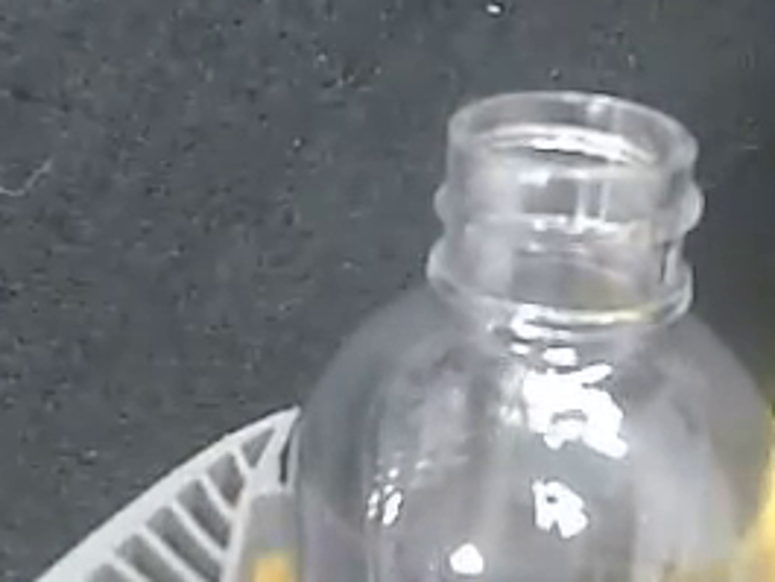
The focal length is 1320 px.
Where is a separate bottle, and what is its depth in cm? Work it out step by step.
Pixel: (539, 557)
Edge pixels: (295, 534), (766, 541)
Size in the image = sqrt((766 - 295)^2 + (541 - 534)^2) = 471 px
Physical size ≈ 4.0 cm
Depth = focal length * physical size / size in the image = 1320 * 4.0 / 471 = 11.2 cm
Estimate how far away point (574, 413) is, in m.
0.110
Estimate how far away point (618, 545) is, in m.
0.106
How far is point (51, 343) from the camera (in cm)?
18.9
